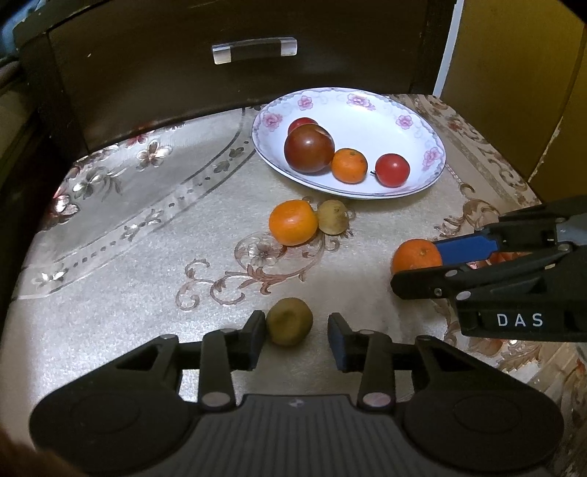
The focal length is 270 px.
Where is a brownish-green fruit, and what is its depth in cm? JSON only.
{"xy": [332, 216], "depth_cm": 18.7}
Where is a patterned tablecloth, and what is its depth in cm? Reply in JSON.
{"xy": [128, 264], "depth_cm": 18.1}
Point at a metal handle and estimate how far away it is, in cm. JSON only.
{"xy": [254, 50], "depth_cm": 22.0}
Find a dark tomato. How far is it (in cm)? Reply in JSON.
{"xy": [309, 148], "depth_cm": 20.0}
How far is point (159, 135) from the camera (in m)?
0.26
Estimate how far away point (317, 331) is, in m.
0.16
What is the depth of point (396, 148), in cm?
24.9
